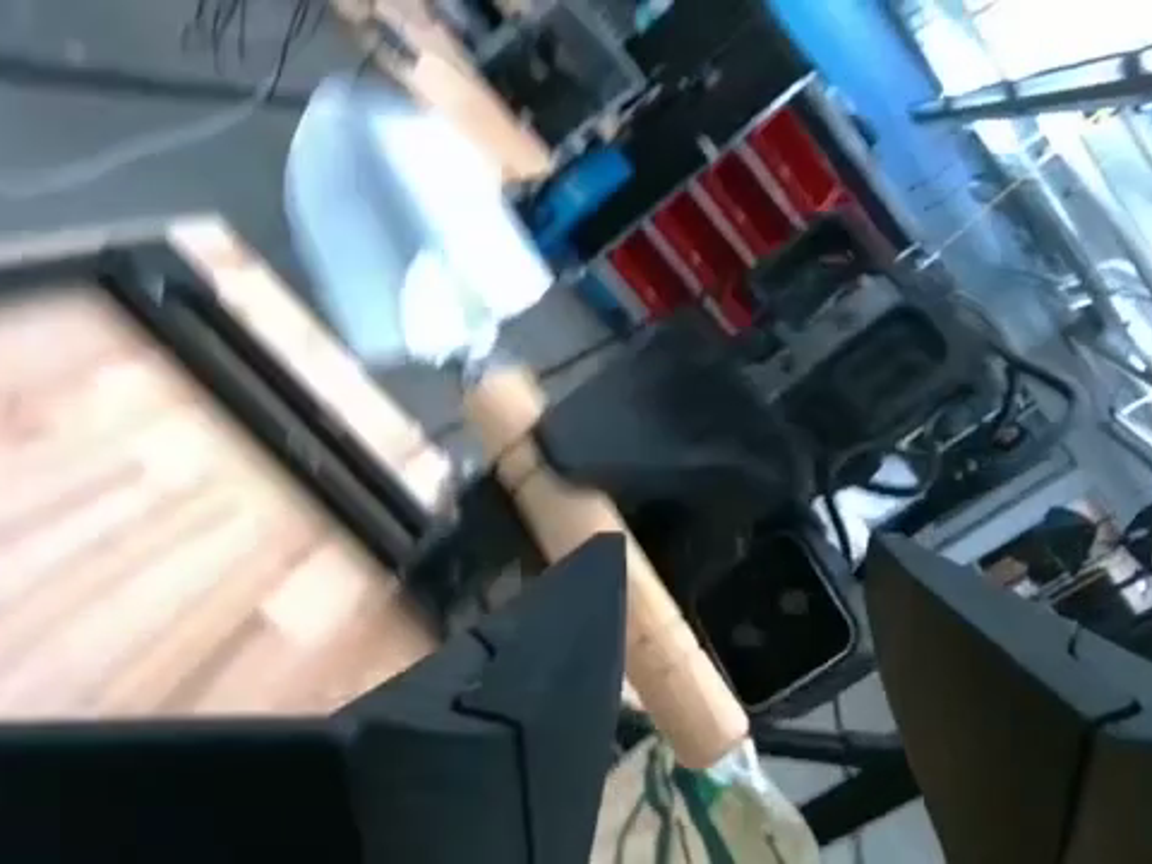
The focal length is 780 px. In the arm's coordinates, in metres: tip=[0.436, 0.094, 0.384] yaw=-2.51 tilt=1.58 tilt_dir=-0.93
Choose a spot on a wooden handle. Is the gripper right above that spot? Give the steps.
Wooden handle: at (699, 716)
Spot straight below the gripper: below the picture
Gap right in the picture ≈ 0.034 m
Gap up in the picture ≈ 0.033 m
Picture right, in the arm's axes = (cos(yaw), sin(yaw)) = (cos(-2.51), sin(-2.51)) = (-0.807, -0.590)
Picture up, in the arm's axes = (-sin(yaw), cos(yaw)) = (0.590, -0.807)
Move = gap right × picture right + gap up × picture up = 0.034 × (-0.807, -0.590) + 0.033 × (0.590, -0.807) = (-0.008, -0.047) m
Target = tip + move = (0.436, 0.094) + (-0.008, -0.047) = (0.428, 0.047) m
Length of the move = √((-0.008)² + (-0.047)²) = 0.048 m
Lined up (within 0.02 m)? 0.048 ≥ 0.02, so no
